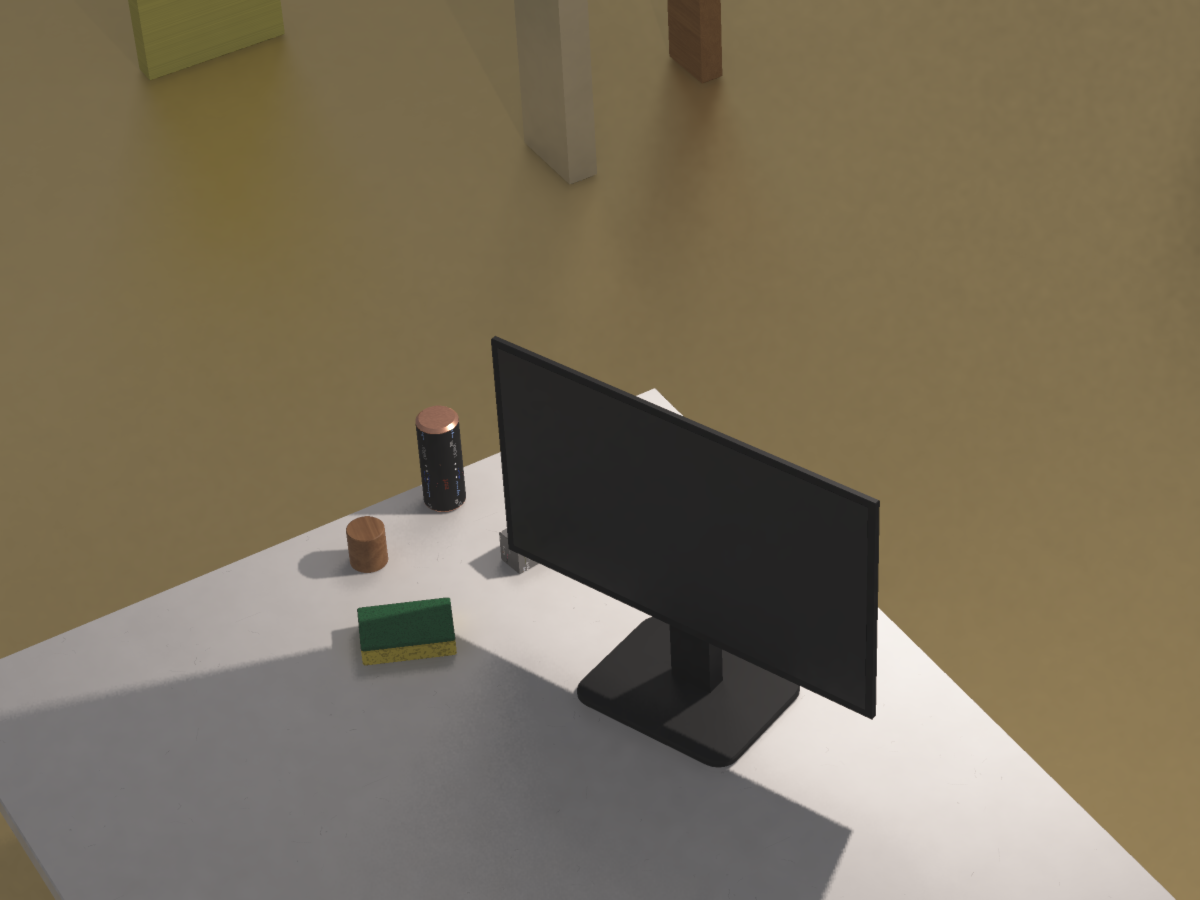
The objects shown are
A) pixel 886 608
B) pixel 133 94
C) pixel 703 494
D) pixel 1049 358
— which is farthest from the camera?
pixel 133 94

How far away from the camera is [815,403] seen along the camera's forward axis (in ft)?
17.237

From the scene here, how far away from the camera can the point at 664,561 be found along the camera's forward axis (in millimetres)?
3437

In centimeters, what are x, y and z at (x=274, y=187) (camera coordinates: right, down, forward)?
(-61.7, -49.7, 582.5)

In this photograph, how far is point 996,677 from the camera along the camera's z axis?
15.490ft

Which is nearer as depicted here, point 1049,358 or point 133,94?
point 1049,358

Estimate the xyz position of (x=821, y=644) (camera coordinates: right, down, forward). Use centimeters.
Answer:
(24.1, 21.2, 334.6)

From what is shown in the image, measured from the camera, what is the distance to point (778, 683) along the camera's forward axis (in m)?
3.544

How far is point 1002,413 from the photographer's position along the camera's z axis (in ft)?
17.095

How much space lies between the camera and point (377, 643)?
3597 millimetres

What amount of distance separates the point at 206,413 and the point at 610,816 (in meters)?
2.075

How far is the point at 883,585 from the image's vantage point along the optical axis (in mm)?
4893

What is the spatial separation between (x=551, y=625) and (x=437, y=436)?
0.278m

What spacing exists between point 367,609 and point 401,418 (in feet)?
5.409

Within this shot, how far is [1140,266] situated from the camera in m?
5.512

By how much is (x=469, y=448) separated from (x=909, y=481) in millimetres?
744

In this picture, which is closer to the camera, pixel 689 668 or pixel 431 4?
pixel 689 668
